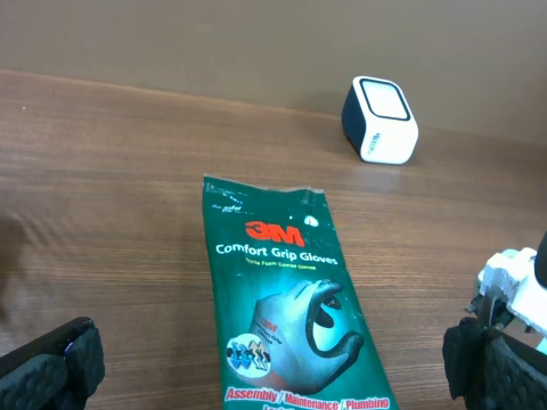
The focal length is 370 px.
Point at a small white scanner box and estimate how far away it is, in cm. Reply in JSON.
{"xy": [377, 120], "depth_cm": 52.4}
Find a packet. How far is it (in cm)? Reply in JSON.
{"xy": [299, 358], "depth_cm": 24.9}
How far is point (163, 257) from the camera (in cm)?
32.2
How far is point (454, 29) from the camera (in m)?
0.605
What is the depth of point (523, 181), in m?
0.632
